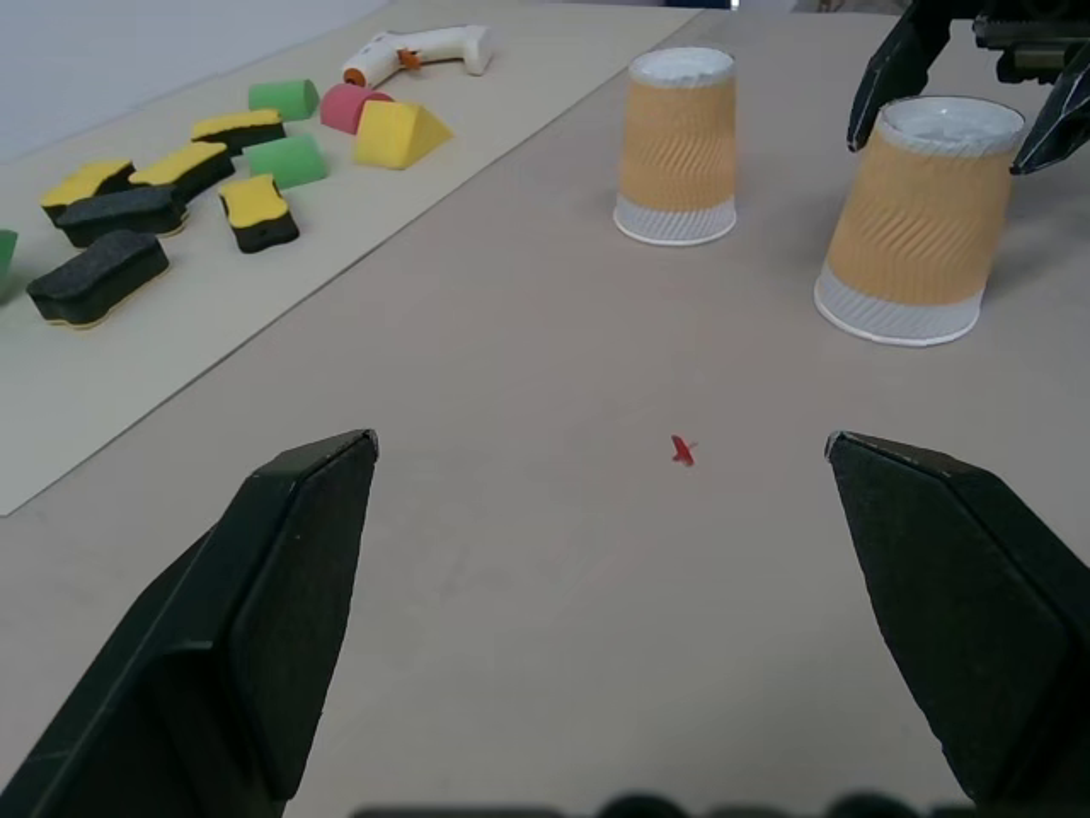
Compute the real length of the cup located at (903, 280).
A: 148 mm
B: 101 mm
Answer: B
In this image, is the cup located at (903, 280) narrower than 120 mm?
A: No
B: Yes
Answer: B
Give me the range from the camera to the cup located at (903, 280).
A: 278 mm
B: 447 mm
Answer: A
